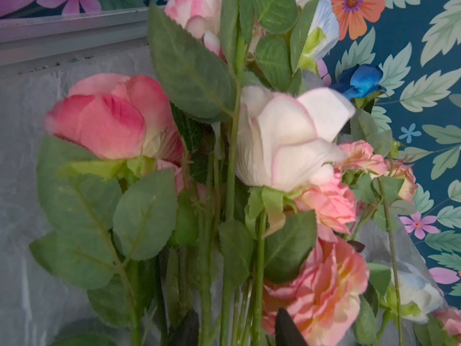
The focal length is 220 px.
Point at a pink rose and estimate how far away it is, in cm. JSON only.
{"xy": [113, 115], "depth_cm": 12.2}
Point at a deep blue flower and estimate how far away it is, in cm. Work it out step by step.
Position in the image: (358, 82)
Opposite edges: (354, 67), (359, 97)
Apparent size = √((359 - 354)² + (97 - 67)²) = 30 px
Actual size ≈ 4.1 cm
Distance from the camera = focal length · actual size / apparent size = 220 · 4.1 / 30 = 30.1 cm
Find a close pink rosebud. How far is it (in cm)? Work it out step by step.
Position in the image: (330, 199)
Opposite edges: (316, 186), (345, 233)
Apparent size = √((345 - 316)² + (233 - 186)²) = 55 px
Actual size ≈ 3.9 cm
Distance from the camera = focal length · actual size / apparent size = 220 · 3.9 / 55 = 15.6 cm
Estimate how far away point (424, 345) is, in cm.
31.6
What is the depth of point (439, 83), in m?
0.302
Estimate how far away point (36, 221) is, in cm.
12.6
